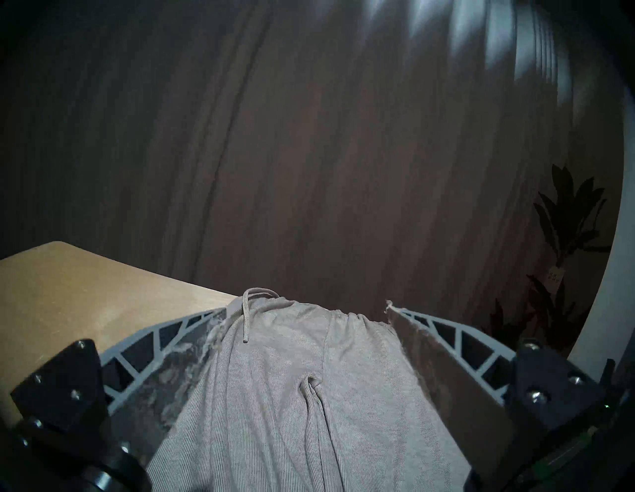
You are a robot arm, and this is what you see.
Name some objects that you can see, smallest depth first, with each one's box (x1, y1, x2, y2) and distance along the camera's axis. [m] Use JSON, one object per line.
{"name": "gray drawstring pants", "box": [148, 289, 469, 492], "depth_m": 0.258}
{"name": "green leafy plant", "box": [490, 298, 536, 350], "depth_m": 1.063}
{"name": "dark curtain", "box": [0, 0, 576, 324], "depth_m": 1.066}

